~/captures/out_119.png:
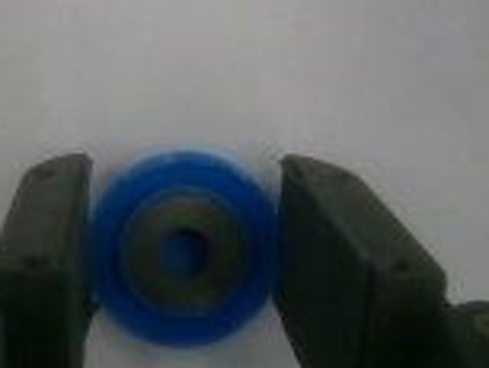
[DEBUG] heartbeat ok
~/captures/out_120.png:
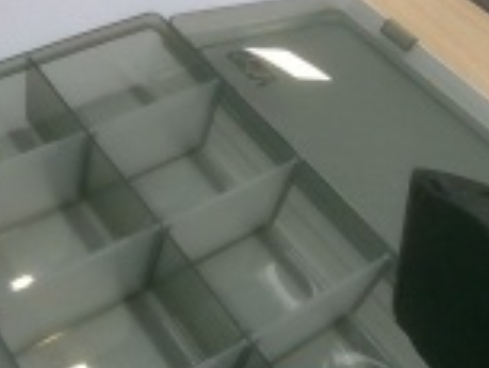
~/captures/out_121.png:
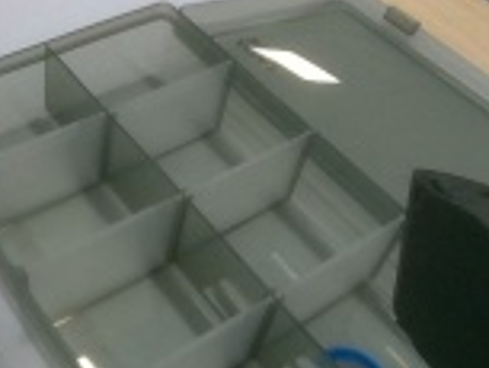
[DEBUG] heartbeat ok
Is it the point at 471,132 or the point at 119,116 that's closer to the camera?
point at 119,116
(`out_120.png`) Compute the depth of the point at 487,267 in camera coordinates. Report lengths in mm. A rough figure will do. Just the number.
87
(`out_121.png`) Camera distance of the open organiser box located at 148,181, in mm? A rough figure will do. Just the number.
261
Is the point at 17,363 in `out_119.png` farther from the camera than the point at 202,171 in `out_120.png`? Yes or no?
no
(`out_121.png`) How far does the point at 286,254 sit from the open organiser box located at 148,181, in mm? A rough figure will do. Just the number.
66
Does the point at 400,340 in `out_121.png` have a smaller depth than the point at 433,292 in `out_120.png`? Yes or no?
no
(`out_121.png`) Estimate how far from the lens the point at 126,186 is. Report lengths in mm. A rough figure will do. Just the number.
277
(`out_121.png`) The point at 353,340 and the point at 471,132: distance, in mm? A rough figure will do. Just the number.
140
